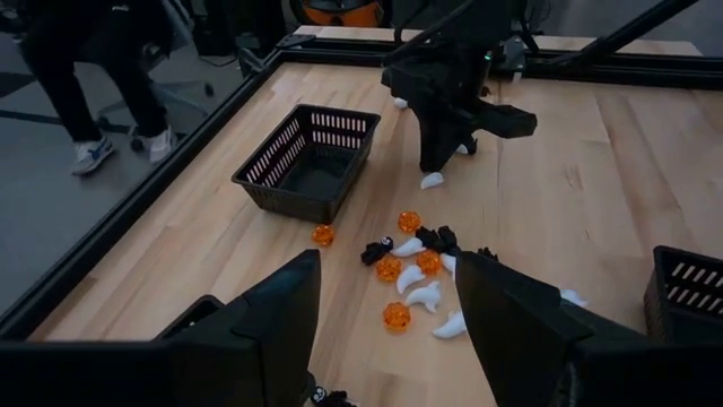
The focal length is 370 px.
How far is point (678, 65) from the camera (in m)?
0.582
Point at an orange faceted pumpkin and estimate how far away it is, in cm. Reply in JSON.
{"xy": [390, 263], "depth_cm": 34.4}
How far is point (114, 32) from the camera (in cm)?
161.5
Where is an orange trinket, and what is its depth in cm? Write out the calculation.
Pixel: (398, 317)
Opposite edges: (397, 302), (397, 331)
Apparent span = 331 - 302 = 29 px
Real span ~ 2.5 cm
Depth = focal length * real span / apparent span = 370 * 2.5 / 29 = 31.9 cm
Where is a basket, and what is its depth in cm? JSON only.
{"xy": [297, 175], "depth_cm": 44.9}
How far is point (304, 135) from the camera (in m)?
0.477
